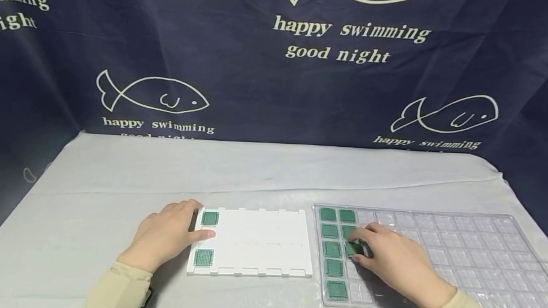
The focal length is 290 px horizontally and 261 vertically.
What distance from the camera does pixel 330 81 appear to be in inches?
22.01

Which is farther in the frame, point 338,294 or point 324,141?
point 324,141

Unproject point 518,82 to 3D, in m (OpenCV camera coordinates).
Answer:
(0.488, -0.158, 0.596)

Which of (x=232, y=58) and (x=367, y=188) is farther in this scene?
(x=367, y=188)

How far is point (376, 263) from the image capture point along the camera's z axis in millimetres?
434

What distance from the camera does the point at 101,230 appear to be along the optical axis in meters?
0.504

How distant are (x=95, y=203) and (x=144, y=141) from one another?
0.653 ft

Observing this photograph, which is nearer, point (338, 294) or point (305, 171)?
point (338, 294)

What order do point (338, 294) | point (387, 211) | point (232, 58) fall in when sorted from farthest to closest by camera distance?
point (387, 211) > point (232, 58) > point (338, 294)

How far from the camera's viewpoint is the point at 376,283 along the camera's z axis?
48.5 centimetres

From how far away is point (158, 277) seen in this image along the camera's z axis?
0.456 m

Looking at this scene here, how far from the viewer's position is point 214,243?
49.6cm

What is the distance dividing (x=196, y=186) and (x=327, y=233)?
27.7 centimetres

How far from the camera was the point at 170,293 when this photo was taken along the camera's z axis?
0.443m

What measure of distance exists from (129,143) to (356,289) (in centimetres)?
58.0

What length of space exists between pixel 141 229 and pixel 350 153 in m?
0.486

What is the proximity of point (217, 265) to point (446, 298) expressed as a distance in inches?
12.45

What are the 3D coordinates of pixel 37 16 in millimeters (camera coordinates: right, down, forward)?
(-416, -270, 490)

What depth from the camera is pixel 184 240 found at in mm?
440

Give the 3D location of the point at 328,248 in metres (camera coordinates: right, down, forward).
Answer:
(0.094, 0.181, 0.517)

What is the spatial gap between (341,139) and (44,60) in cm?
64.9

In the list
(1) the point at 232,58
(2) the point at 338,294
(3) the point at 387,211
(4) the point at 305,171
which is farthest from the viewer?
(4) the point at 305,171

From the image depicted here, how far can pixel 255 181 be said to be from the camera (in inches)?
24.36
